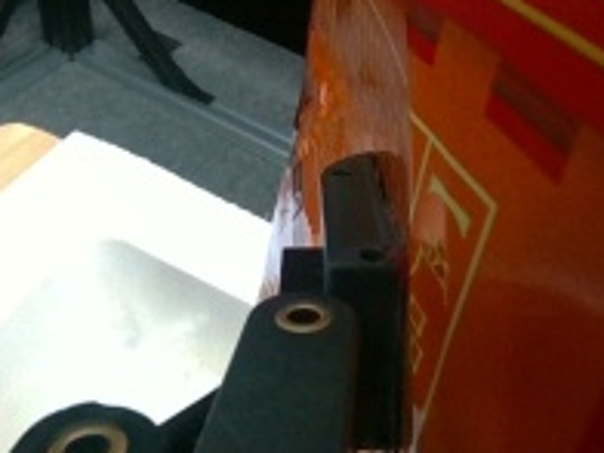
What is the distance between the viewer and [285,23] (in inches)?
54.36

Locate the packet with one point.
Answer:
(574, 281)

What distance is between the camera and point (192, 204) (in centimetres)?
48.7

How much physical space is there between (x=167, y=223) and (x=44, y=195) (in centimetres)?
9.0

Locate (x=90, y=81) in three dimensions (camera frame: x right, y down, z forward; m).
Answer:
(-0.459, -0.317, 1.454)

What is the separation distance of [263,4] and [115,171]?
3.221 feet

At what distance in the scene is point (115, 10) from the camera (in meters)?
1.36

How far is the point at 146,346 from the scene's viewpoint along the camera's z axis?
0.40 meters

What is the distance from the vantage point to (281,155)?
1387 mm

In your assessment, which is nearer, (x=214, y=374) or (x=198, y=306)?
(x=198, y=306)

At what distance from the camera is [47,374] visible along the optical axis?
0.37 meters

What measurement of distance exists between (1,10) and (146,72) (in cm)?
31.8

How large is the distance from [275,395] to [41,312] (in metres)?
0.30

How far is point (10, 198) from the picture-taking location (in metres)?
0.47

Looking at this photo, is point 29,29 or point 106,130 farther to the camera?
point 29,29

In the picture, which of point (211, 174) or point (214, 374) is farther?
point (211, 174)

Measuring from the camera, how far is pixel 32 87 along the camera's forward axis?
1.42m

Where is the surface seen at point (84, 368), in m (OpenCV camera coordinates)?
(-0.124, 0.081, 0.390)
